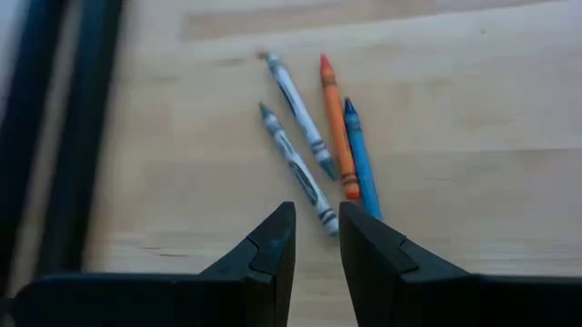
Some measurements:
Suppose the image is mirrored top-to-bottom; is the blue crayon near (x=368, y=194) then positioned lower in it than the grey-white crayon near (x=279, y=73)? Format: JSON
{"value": "no"}
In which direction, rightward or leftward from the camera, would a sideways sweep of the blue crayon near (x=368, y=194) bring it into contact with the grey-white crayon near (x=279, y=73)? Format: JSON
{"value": "leftward"}
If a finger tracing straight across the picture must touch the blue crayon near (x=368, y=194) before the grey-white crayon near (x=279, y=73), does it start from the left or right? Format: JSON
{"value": "right"}
